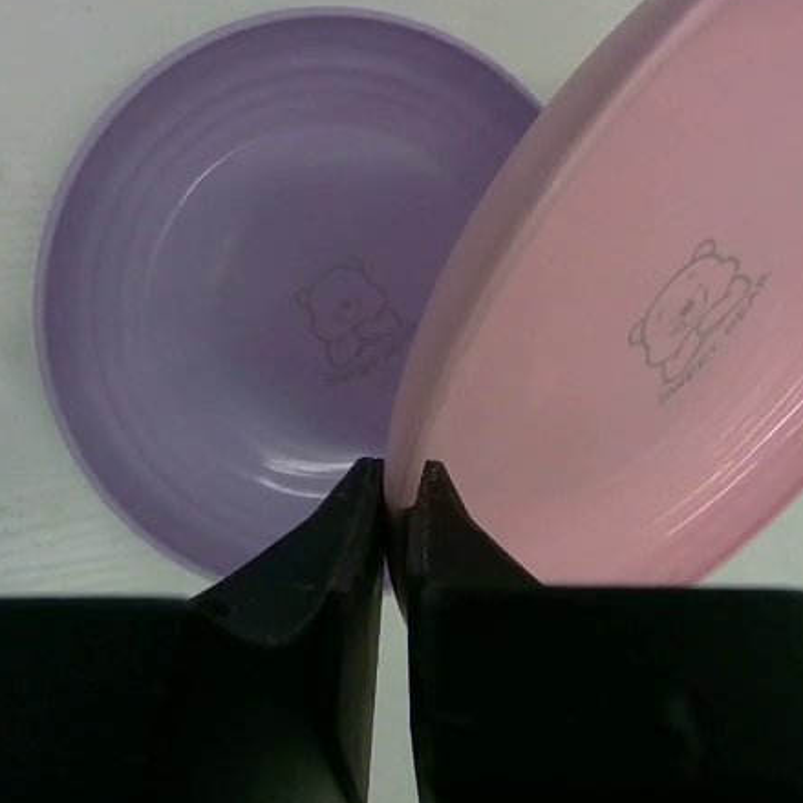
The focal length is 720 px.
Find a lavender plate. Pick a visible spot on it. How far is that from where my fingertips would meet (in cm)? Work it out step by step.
Where the fingertips would meet: pixel (397, 474), depth ≈ 14.9 cm
Lavender plate: pixel (260, 213), depth ≈ 23.3 cm
Ahead = object depth - fingertip depth = 23.3 - 14.9 = 8.4 cm
Right of the fingertips ≈ -4.8 cm
Down from the fingertips ≈ -7.6 cm
Straight-line distance = √(ahead² + right² + down²) = √(8.4² + (-4.8)² + (-7.6)²) = 12.3 cm
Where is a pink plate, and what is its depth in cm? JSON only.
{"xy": [747, 211], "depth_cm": 17.6}
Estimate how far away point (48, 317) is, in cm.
20.7
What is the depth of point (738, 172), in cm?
16.6
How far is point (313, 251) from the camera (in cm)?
24.2
